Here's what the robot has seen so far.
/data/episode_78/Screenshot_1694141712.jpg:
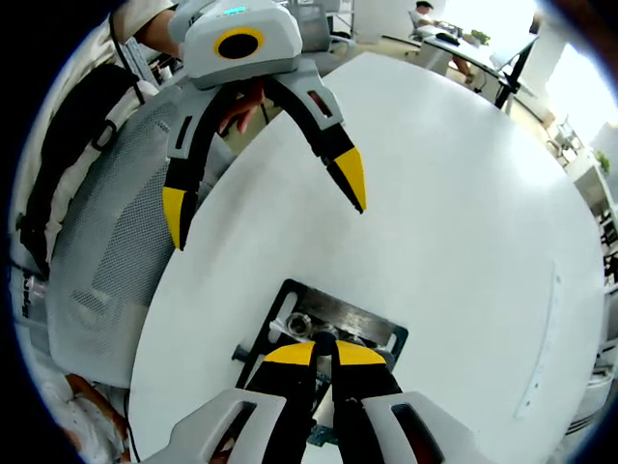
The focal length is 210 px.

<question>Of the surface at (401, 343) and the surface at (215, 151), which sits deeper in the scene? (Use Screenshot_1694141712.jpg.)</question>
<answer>Of the surface at (401, 343) and the surface at (215, 151), the one farther from the camera is the surface at (215, 151).</answer>
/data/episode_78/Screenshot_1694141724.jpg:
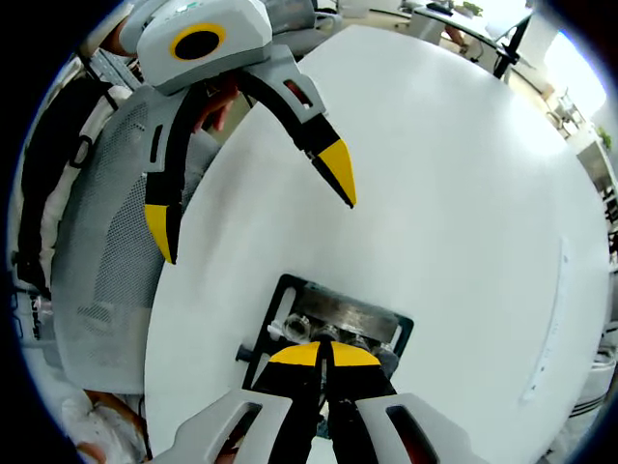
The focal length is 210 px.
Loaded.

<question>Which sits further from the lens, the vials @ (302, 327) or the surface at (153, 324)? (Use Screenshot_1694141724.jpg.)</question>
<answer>Between the surface at (153, 324) and the vials @ (302, 327), the object deeper in the scene is the surface at (153, 324).</answer>
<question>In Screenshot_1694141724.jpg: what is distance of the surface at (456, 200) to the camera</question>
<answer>The camera is separated from the surface at (456, 200) by 20.4 cm.</answer>
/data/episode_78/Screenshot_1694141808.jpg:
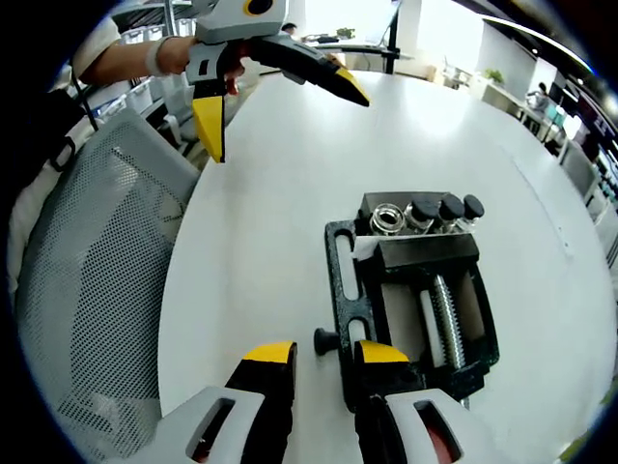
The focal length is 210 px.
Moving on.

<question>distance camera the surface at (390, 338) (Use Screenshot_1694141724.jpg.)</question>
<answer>Along the camera's viewing axis, the surface at (390, 338) is 14.0 cm out.</answer>
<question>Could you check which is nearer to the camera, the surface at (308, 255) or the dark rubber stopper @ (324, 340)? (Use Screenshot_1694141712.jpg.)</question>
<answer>Of the surface at (308, 255) and the dark rubber stopper @ (324, 340), the lower depth value goes to the dark rubber stopper @ (324, 340).</answer>
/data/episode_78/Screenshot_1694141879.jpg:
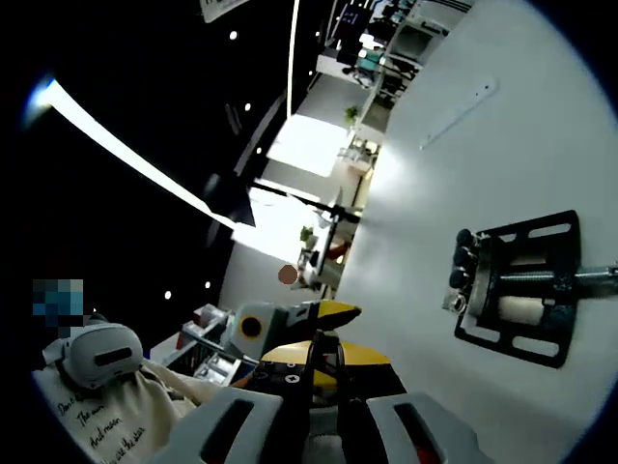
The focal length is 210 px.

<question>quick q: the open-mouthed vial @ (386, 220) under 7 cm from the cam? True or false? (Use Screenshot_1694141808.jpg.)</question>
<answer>false</answer>
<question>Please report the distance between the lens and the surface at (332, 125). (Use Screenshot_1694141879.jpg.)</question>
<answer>From where the picture was taken, the surface at (332, 125) is about 430.7 cm away.</answer>
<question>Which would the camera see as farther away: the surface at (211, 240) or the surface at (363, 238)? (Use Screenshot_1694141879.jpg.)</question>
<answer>Between the surface at (211, 240) and the surface at (363, 238), the object deeper in the scene is the surface at (211, 240).</answer>
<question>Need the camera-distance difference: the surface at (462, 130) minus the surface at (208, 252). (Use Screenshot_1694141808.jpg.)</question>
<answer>Taking the surface at (208, 252) as the reference, the surface at (462, 130) is farther away by 12.8 cm.</answer>
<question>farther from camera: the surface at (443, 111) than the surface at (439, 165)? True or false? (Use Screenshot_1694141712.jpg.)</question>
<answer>true</answer>
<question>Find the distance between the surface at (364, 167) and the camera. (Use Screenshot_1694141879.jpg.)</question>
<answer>The distance from the camera to the surface at (364, 167) is 425.8 cm.</answer>
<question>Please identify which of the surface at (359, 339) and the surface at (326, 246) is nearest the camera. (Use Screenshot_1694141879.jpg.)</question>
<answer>Between the surface at (326, 246) and the surface at (359, 339), the nearer to the camera turns out to be the surface at (359, 339).</answer>
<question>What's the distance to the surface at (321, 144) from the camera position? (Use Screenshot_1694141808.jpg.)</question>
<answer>The distance from the camera to the surface at (321, 144) is 25.5 cm.</answer>
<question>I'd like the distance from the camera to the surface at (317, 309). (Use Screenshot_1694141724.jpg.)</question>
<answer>The surface at (317, 309) lies at roughly 14.9 cm from the camera.</answer>
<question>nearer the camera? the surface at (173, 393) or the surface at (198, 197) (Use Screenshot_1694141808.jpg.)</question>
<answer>Out of the surface at (173, 393) and the surface at (198, 197), closest to the camera is the surface at (173, 393).</answer>
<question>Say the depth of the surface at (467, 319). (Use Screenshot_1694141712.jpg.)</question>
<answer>The depth of the surface at (467, 319) is 18.6 cm.</answer>
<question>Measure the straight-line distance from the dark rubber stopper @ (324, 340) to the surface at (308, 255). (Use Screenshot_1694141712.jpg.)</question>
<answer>A string stretched from the dark rubber stopper @ (324, 340) to the surface at (308, 255) would measure 10.9 cm.</answer>
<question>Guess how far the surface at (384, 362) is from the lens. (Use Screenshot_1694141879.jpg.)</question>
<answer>The z-distance from the camera to the surface at (384, 362) is 8.0 cm.</answer>
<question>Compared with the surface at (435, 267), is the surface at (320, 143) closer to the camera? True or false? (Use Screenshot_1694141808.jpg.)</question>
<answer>false</answer>
